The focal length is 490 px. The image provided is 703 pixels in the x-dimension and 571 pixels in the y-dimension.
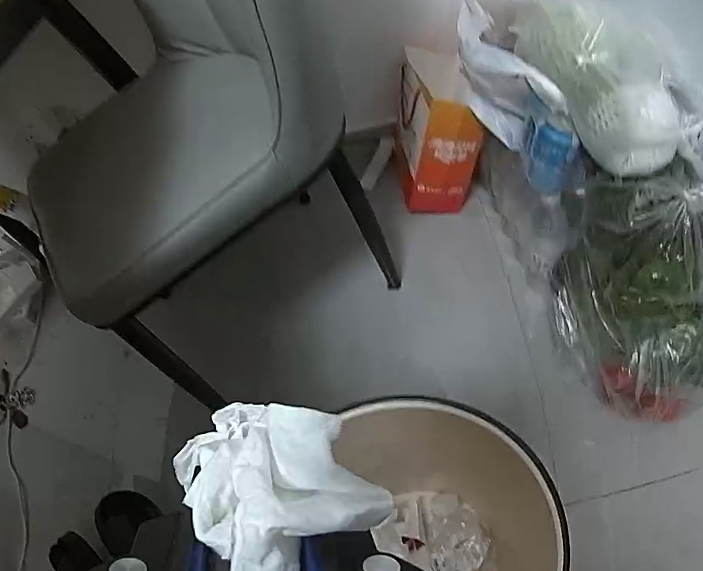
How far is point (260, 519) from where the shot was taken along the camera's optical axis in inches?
3.11

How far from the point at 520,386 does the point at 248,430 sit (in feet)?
2.46

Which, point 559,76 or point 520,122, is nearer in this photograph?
point 559,76

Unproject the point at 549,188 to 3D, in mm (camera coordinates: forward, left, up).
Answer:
(665, -295, 146)

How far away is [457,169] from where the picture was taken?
0.88 metres

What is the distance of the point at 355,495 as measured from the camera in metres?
0.09

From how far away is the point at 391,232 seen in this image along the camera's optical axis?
0.99 m

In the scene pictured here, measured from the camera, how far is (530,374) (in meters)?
0.77

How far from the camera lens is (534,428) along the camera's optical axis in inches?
28.40

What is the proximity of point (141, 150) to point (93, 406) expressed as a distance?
629 millimetres

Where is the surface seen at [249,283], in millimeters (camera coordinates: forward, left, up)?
(982, 207, 4)

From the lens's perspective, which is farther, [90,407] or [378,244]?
[90,407]

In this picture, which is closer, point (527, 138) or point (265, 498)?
point (265, 498)

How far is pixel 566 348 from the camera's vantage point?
74.0 centimetres

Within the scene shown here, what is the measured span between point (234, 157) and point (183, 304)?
548 millimetres

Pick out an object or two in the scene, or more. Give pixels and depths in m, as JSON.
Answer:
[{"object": "bin", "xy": [508, 483], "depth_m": 0.333}, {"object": "orange carton", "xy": [438, 150], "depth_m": 0.847}, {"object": "crumpled white tissue", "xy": [279, 490], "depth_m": 0.087}]

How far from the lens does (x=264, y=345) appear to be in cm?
89.9

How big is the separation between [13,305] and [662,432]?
151.8 centimetres
